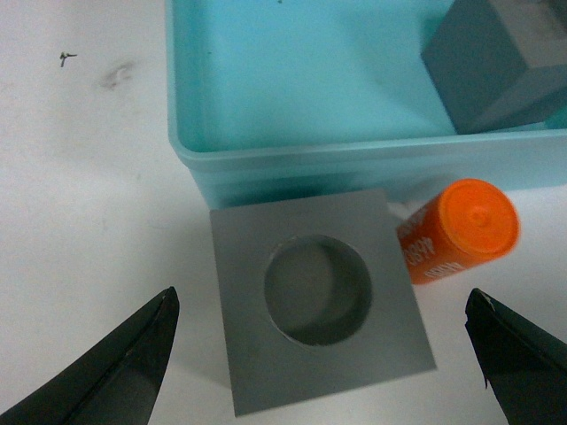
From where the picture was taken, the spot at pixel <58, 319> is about 21.6 cm away.
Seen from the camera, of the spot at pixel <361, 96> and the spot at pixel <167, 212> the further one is the spot at pixel <361, 96>.
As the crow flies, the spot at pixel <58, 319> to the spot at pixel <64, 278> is 2.5 cm.
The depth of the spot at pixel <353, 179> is 20.2 cm.
